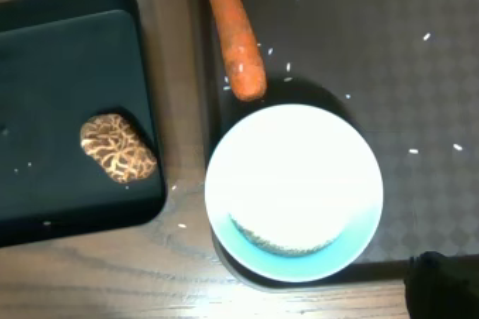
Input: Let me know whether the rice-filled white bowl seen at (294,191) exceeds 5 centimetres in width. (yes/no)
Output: yes
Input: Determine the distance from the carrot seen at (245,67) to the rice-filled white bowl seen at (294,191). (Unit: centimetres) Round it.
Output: approximately 10 centimetres
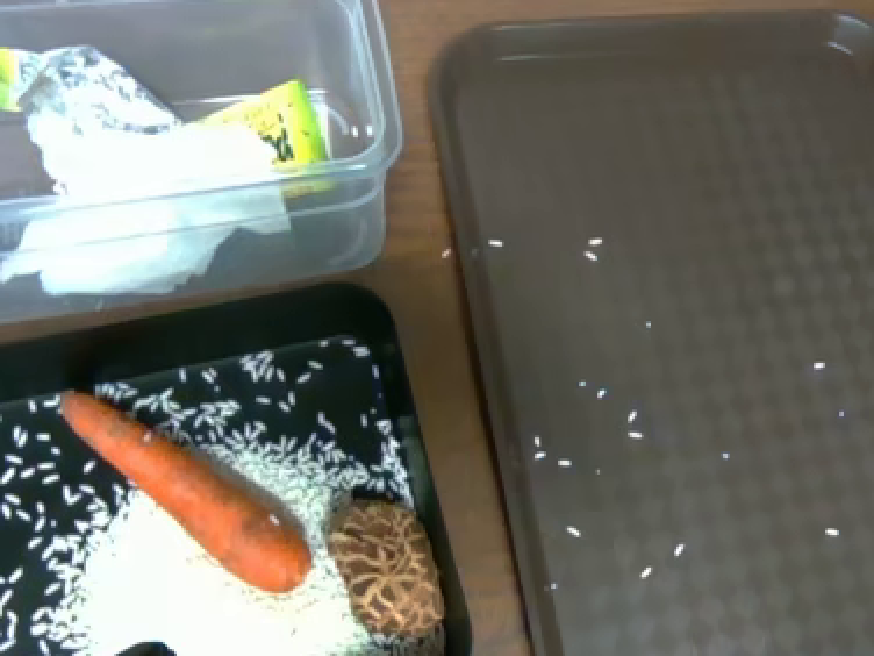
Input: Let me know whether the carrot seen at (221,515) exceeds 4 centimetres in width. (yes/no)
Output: no
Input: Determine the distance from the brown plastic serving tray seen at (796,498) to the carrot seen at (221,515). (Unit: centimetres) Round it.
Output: approximately 27 centimetres
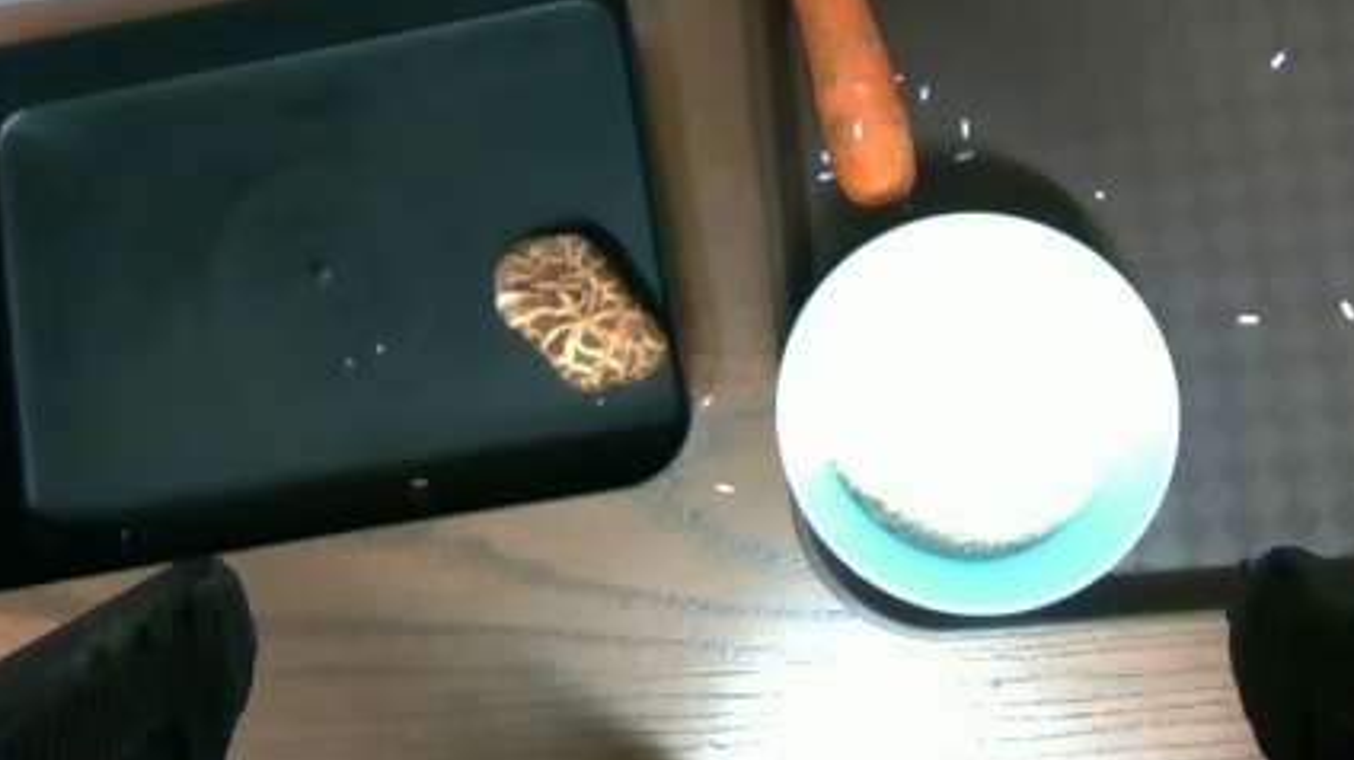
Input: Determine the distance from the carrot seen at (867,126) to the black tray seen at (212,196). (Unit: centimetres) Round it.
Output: approximately 25 centimetres
